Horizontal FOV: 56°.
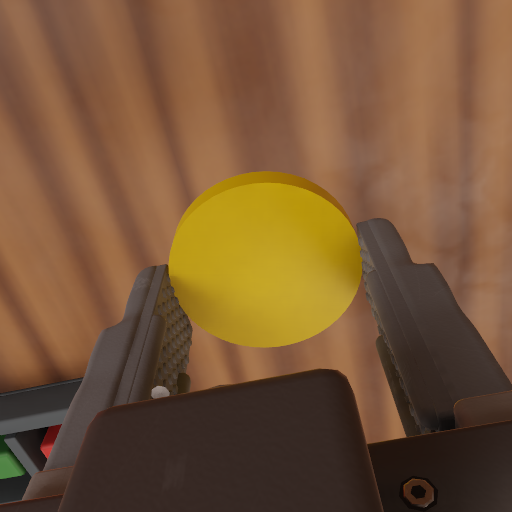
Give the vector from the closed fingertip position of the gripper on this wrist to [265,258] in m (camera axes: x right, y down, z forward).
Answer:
(-0.001, -0.007, -0.010)

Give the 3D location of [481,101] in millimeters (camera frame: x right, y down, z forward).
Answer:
(107, -73, 230)

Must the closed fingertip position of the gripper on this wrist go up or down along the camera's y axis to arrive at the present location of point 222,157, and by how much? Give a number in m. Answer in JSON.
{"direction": "up", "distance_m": 0.057}

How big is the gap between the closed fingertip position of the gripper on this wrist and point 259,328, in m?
0.017

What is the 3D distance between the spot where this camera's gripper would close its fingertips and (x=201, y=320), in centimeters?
2.6

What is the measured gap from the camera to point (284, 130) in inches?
9.30

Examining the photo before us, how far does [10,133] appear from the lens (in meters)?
0.235

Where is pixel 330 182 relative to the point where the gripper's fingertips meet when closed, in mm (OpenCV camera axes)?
(34, -45, 92)

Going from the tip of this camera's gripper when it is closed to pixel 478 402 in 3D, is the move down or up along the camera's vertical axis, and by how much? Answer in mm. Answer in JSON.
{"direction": "down", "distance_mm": 17}

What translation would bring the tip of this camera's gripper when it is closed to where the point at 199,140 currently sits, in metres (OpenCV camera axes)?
(-0.032, -0.064, 0.080)

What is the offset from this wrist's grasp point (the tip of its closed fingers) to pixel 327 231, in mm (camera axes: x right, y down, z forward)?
(17, -15, -15)

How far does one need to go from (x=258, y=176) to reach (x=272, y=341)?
0.189 feet

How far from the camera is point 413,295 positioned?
110 mm

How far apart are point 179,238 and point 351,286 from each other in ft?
0.183

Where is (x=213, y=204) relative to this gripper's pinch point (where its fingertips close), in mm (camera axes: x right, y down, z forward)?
(-16, -22, -20)

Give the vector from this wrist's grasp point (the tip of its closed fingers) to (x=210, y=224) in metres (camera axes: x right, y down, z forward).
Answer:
(-0.018, -0.017, -0.016)

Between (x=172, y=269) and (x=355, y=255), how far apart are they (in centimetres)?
5.6

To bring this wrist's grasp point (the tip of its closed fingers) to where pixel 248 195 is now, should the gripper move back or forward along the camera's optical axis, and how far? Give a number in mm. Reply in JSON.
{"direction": "back", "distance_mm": 21}

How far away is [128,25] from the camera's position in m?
0.212

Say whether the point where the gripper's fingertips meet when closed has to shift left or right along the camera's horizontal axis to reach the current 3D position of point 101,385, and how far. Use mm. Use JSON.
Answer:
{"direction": "left", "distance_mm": 39}
